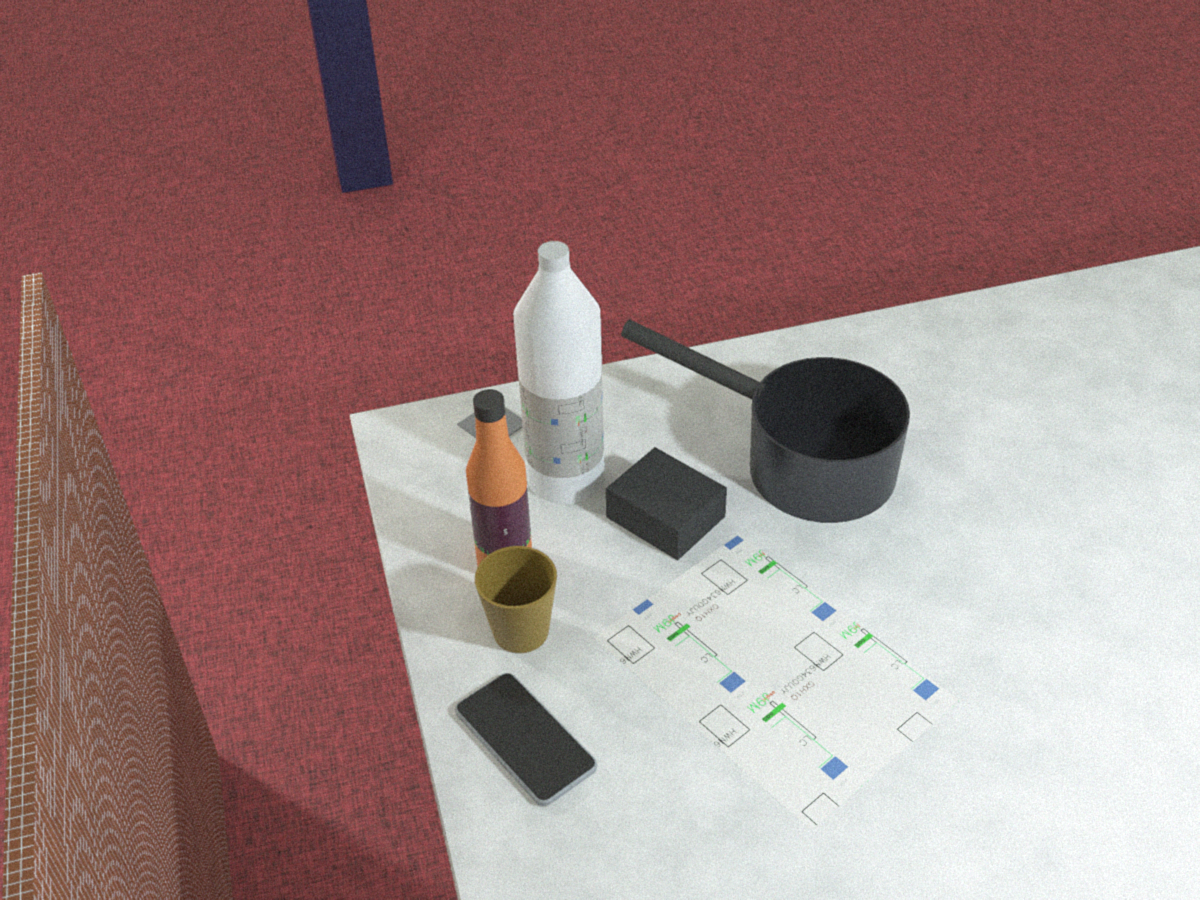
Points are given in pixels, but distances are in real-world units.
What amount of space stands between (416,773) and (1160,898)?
1108mm

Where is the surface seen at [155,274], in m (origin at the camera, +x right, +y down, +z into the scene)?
(-0.917, -0.362, 2.907)

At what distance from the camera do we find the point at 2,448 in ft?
8.323

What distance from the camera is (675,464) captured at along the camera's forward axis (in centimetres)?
153.5

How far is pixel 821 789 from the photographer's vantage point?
1291mm

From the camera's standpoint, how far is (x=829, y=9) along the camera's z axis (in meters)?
3.682

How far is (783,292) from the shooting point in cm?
281.7

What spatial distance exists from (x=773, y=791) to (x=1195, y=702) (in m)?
0.423

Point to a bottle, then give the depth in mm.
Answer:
(496, 481), 1381 mm

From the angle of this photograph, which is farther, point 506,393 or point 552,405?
point 506,393

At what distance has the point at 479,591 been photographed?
1361mm

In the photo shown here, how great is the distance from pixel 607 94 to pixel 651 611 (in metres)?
2.198

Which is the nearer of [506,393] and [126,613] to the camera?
[126,613]

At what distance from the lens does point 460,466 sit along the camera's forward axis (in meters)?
1.607

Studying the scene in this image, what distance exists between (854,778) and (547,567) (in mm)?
355

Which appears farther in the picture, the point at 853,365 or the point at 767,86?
the point at 767,86

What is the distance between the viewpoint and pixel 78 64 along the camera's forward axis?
3557 millimetres

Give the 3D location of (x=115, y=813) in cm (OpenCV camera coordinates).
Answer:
(-43.3, 32.5, 125.8)
